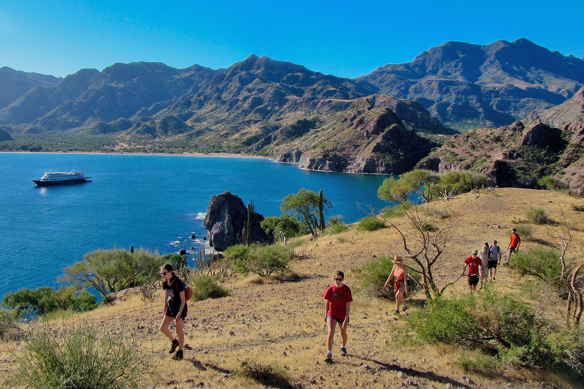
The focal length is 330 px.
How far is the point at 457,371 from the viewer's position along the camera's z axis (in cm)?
532

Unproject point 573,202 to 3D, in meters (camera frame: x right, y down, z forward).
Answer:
(20.11, 0.60, 23.06)

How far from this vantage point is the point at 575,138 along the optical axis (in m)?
75.8

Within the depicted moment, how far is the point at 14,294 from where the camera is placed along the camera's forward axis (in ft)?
78.2

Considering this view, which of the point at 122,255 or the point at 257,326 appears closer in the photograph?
the point at 257,326

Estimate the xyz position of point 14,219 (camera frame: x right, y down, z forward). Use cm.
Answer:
(-4305, 401, 5311)

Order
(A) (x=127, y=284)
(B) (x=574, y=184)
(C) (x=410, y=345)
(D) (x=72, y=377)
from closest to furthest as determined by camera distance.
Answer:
1. (D) (x=72, y=377)
2. (C) (x=410, y=345)
3. (A) (x=127, y=284)
4. (B) (x=574, y=184)

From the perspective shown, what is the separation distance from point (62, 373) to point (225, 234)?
36520 mm

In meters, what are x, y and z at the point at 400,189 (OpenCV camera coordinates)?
(11.46, -0.41, 34.79)

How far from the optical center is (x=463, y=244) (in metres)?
16.4

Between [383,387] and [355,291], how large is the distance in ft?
17.4

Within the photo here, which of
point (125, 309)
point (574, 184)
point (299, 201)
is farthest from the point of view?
point (574, 184)

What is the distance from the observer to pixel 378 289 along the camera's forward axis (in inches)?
394

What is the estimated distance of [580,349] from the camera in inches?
194

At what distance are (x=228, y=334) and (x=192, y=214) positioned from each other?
173ft

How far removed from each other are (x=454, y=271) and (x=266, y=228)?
26.1 meters

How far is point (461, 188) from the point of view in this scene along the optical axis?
33.6 meters

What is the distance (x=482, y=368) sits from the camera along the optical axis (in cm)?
530

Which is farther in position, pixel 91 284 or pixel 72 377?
pixel 91 284

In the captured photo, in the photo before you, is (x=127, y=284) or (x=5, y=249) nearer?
(x=127, y=284)

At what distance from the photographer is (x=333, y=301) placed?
6.08m

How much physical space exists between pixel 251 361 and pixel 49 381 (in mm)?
2820

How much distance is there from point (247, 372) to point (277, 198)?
66.8 meters
